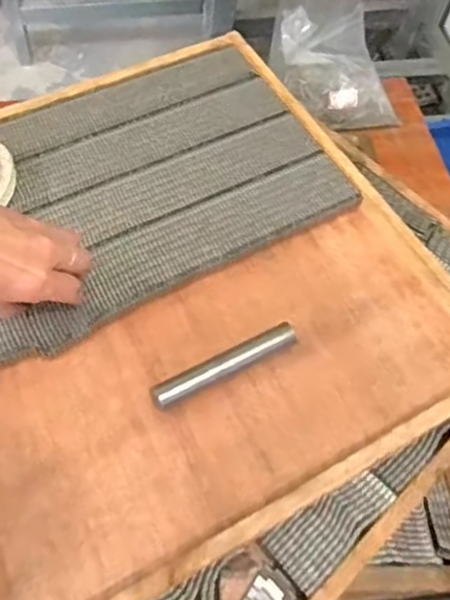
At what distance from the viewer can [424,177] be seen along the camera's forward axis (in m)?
0.686

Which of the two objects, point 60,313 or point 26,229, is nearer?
point 26,229

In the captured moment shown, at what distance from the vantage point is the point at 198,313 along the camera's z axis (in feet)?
1.667

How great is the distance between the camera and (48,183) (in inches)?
20.84

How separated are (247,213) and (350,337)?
123mm

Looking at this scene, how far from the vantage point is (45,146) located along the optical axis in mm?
546

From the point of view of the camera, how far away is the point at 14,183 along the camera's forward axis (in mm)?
516

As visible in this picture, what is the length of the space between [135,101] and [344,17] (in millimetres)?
240

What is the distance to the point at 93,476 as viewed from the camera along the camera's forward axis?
1.485 ft

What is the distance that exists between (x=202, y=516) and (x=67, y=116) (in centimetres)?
34.5

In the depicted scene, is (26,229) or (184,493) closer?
(26,229)

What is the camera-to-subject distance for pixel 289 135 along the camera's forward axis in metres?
0.572

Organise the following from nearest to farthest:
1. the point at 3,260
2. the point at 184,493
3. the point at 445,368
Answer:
the point at 3,260, the point at 184,493, the point at 445,368

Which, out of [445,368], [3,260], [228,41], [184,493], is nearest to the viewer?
[3,260]

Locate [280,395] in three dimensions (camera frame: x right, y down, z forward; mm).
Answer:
(37, 61, 486)

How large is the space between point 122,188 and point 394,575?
0.336 metres

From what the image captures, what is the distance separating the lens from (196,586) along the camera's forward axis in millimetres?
441

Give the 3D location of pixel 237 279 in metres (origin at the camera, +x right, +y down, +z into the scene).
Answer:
(0.008, -0.021, 0.527)

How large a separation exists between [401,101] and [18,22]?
37.27 inches

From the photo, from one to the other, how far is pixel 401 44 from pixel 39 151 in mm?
1184

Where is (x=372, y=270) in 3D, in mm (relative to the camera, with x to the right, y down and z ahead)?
(117, -29, 536)

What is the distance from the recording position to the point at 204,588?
442 mm
